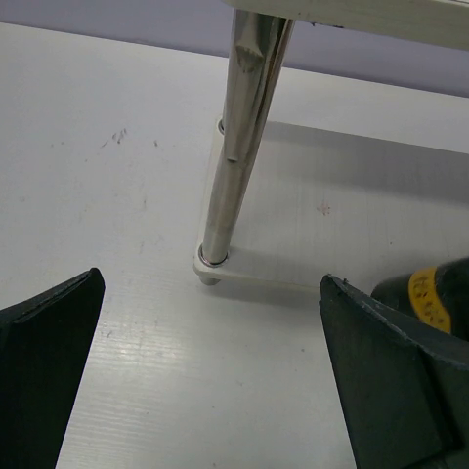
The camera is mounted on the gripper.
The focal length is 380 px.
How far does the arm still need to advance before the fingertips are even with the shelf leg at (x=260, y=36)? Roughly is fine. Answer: 7 centimeters.
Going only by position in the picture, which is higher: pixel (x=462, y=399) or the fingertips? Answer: The fingertips.
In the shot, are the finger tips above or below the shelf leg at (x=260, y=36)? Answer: Below.
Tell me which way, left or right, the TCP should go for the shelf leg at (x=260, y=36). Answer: Right.
